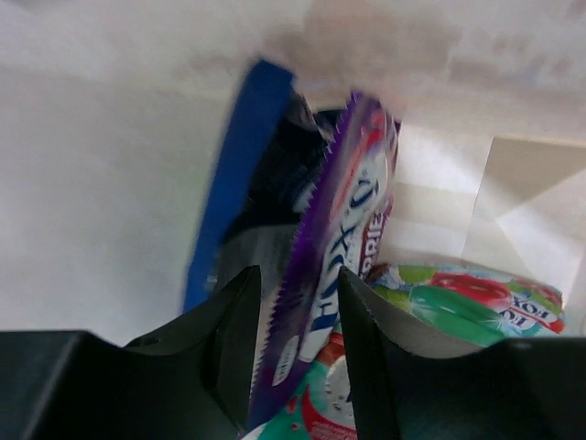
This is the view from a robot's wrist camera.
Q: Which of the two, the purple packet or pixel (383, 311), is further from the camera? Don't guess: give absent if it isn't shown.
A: The purple packet, by depth.
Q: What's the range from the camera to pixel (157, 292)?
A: The depth is 318 mm.
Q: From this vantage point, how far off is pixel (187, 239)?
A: I'd say 329 mm.
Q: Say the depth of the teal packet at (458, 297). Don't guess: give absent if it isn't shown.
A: Around 202 mm.
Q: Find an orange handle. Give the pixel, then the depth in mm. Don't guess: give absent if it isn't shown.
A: absent
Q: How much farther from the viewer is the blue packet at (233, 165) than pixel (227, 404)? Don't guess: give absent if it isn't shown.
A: Roughly 28 mm farther from the camera.
